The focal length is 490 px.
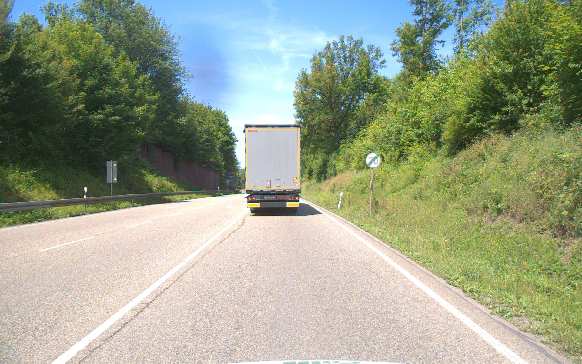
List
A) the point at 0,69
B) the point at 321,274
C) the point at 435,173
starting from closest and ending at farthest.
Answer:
the point at 321,274 < the point at 435,173 < the point at 0,69

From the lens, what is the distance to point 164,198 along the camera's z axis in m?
44.7

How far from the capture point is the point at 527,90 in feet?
49.7

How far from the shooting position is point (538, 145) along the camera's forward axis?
11872 millimetres

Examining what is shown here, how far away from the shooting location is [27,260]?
10.1 m

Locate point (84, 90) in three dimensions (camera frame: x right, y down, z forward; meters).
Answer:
(-14.36, -5.74, 33.28)

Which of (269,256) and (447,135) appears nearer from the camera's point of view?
(269,256)

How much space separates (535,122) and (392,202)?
7.21m

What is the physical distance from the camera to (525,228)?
987cm

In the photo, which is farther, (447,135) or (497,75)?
(447,135)

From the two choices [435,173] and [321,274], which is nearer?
[321,274]

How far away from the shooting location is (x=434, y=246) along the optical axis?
1102 centimetres

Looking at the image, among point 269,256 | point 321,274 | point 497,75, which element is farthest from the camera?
point 497,75

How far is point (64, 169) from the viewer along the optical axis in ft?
103

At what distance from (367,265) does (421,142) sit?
1610 centimetres

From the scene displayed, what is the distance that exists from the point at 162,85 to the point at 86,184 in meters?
33.7

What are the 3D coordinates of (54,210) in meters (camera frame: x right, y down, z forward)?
(-11.65, 1.46, 23.64)

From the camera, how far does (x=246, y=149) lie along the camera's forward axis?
21688 millimetres

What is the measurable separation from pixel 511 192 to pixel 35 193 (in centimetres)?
2225

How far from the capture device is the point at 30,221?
66.6 feet

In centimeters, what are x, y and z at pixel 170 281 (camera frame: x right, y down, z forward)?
(-195, 152, 761)

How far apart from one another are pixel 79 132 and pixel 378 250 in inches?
1135

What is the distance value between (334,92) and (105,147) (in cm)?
3678
